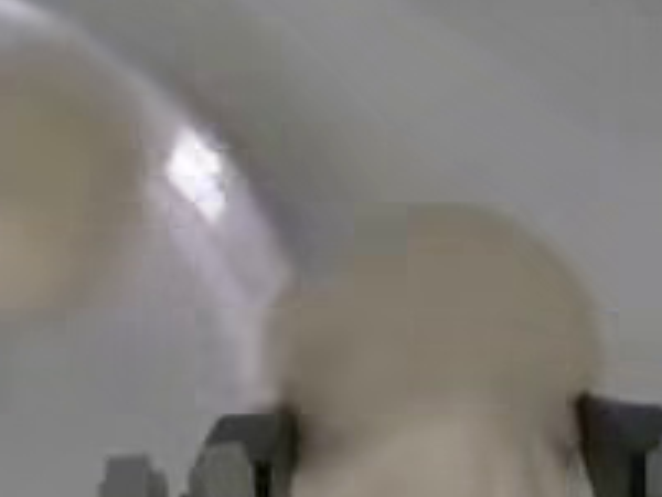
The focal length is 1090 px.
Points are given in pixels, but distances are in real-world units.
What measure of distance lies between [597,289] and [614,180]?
0.05 m

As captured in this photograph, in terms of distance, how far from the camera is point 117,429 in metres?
0.41

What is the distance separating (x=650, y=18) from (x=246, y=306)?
0.715 ft

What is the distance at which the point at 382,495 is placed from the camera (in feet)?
0.76

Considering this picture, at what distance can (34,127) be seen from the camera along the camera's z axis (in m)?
0.37

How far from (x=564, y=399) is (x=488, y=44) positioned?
24.2cm

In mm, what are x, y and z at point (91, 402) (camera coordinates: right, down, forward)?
(-86, 55, 404)

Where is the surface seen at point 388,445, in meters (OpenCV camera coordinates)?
(0.013, 0.041, 0.233)

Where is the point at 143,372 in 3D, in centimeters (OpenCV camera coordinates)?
(-6.7, 4.5, 40.6)

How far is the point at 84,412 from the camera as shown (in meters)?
0.40

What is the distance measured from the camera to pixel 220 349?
0.41 meters

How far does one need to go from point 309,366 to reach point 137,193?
6.93 inches

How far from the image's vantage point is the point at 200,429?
410 millimetres

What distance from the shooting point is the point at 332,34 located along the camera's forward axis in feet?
1.41

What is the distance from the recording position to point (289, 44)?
427mm

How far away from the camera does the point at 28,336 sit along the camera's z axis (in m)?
0.40
